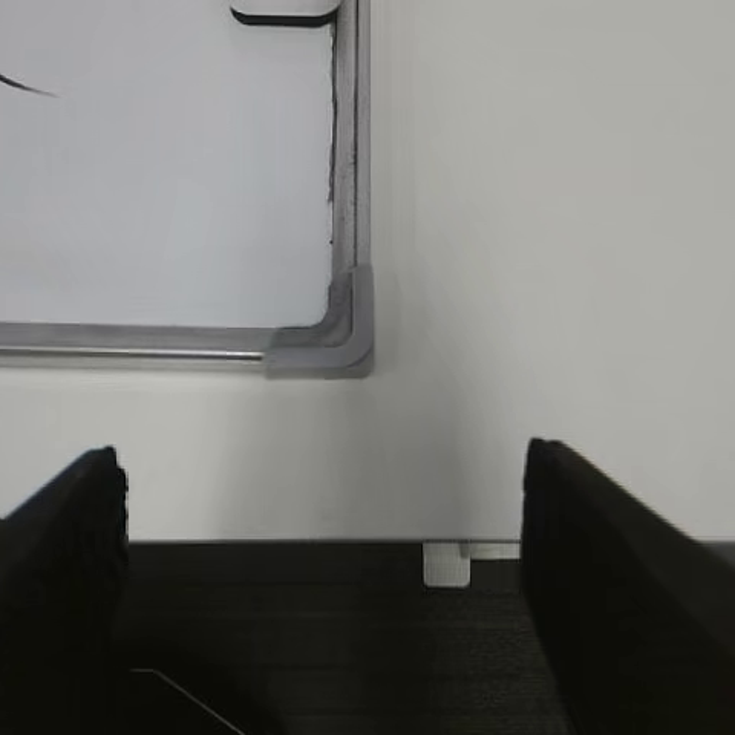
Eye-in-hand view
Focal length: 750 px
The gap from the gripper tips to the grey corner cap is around 19.9 cm.
